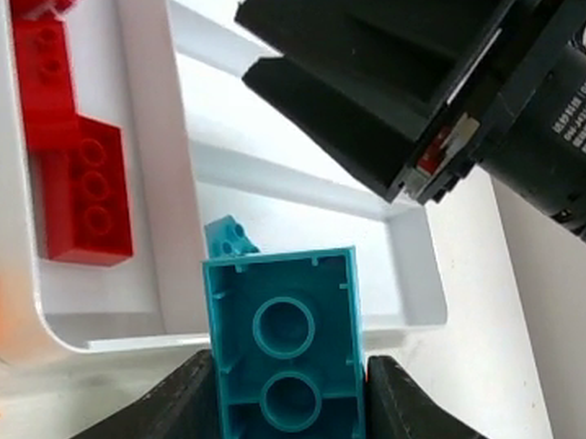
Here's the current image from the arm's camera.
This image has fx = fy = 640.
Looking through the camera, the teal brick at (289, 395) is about 13.6 cm away.
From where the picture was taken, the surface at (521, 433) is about 64.5 cm away.
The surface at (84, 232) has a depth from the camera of 28.1 cm.
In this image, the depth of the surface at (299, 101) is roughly 28.6 cm.
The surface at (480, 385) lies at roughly 59.6 cm from the camera.
